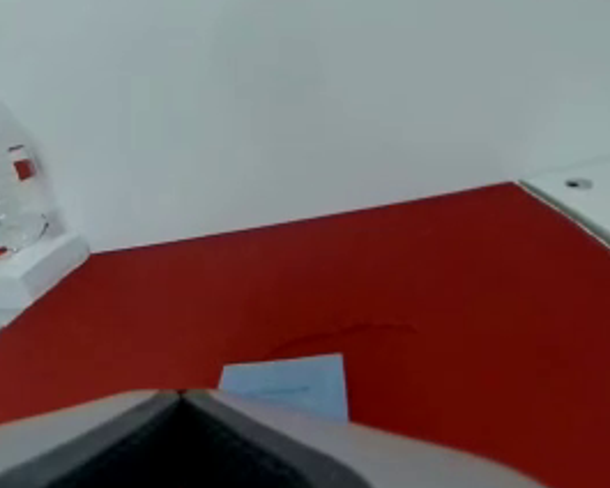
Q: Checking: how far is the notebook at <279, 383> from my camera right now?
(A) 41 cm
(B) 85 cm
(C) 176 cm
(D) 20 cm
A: (A)
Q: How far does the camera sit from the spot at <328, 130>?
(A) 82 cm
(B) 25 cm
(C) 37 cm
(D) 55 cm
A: (A)
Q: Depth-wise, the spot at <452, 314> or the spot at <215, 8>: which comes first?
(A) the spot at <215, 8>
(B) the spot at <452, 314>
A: (B)
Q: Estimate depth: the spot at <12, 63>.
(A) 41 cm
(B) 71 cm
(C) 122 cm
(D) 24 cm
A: (B)
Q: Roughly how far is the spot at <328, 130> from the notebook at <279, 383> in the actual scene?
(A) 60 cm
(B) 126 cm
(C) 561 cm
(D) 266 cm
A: (A)
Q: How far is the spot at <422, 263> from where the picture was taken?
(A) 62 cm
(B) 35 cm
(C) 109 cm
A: (A)
